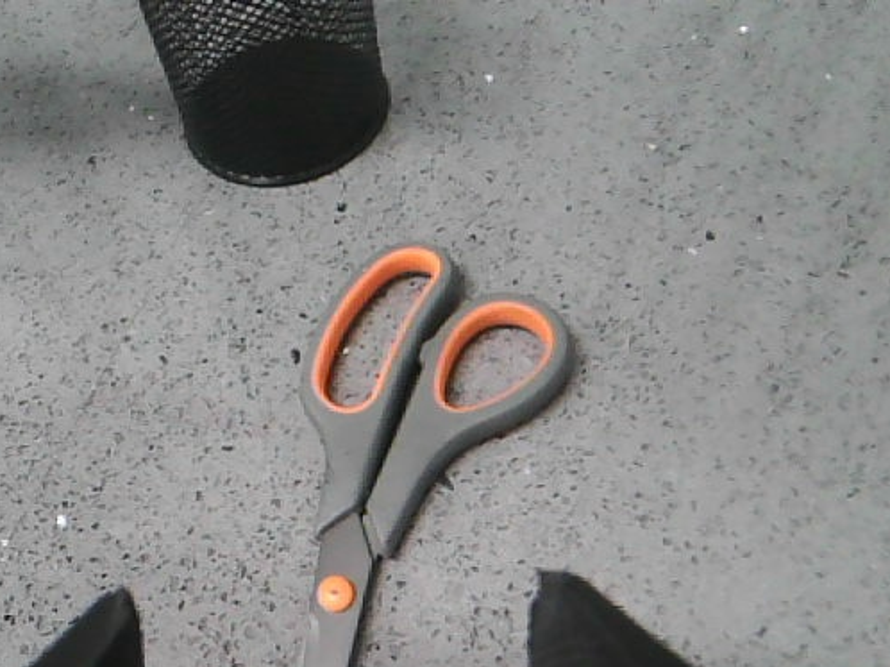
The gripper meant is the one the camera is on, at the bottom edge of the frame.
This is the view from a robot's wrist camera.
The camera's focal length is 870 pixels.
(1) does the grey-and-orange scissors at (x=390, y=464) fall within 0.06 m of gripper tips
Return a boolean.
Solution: False
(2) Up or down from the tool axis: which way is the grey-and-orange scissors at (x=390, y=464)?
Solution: Down
